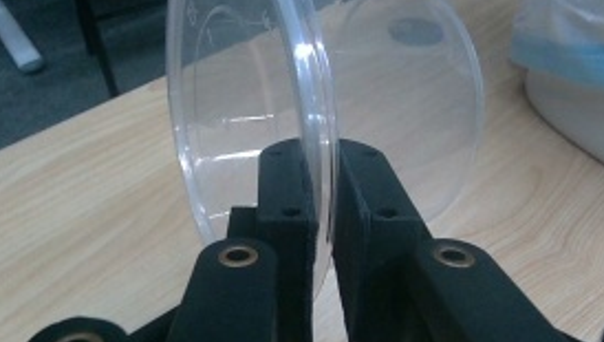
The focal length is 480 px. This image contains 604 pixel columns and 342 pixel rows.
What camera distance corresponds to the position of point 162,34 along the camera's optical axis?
57.75 inches

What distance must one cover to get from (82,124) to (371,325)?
12.86 inches

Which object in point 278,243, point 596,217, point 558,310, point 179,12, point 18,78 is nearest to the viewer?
point 278,243

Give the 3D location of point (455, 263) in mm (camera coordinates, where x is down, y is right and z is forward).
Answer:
(14, 23, 73)

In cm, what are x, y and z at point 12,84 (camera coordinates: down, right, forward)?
(-24.3, -81.7, 129.4)

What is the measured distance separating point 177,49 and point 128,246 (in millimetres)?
142

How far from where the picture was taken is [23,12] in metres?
1.531

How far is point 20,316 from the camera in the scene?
0.252 metres

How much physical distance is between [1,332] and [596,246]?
0.346 m

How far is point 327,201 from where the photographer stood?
0.321ft

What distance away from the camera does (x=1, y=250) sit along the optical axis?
278 millimetres

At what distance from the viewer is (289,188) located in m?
0.090

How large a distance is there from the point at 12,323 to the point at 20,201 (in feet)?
0.280

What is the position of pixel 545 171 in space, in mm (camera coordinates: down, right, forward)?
(0, 167, 339)

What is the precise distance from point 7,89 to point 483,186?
136.6 cm

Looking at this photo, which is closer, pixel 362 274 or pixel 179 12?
pixel 362 274

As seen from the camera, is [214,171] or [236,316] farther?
[214,171]

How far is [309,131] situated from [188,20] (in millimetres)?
113

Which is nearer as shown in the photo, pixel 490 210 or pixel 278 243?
pixel 278 243

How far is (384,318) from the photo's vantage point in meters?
0.083

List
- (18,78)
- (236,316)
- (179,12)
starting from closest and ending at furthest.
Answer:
1. (236,316)
2. (179,12)
3. (18,78)

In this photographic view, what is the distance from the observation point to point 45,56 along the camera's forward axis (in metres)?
1.381

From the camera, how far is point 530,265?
28.9cm
